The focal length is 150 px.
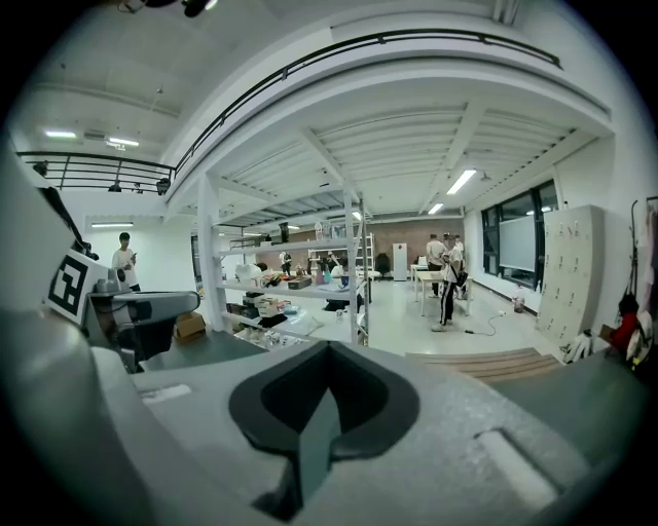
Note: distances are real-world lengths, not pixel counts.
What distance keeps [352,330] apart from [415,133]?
2.540m

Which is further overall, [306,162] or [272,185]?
[272,185]

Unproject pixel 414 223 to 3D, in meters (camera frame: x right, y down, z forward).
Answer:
(3.128, -1.546, 5.212)

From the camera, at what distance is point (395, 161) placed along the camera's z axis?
2.366 m

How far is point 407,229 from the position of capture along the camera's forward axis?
5.395 metres

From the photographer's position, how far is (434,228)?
16.229 ft

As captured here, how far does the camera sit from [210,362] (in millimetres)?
1234

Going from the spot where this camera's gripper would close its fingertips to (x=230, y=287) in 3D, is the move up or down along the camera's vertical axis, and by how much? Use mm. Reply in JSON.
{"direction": "down", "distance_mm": 222}

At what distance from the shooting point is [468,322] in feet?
7.207

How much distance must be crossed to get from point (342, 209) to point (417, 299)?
3317mm

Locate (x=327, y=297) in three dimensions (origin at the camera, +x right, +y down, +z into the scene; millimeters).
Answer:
(-19, 257, 1226)

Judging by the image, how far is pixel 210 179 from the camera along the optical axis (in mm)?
1776

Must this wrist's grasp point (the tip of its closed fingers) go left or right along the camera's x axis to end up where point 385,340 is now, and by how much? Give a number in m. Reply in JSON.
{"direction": "right", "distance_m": 0.847}

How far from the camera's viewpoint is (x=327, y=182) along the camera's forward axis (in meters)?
3.130

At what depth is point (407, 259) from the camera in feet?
18.270

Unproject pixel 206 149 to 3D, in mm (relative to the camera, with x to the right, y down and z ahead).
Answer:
(-1715, -1612, 1516)

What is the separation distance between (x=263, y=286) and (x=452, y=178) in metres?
4.198

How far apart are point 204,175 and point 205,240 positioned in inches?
38.36

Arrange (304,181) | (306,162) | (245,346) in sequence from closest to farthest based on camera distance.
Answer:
(245,346)
(306,162)
(304,181)

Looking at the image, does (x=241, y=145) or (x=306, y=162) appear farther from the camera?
(x=306, y=162)

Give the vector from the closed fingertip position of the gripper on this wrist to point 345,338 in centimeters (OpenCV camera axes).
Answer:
(14.7, 58.3, 116.8)

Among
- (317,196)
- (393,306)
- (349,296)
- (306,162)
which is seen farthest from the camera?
(393,306)

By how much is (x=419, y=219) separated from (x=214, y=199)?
236.32 inches

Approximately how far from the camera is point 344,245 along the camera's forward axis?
3.679 ft

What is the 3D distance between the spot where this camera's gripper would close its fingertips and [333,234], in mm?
1104

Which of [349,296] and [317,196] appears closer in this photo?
[349,296]

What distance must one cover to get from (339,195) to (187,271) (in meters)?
5.525
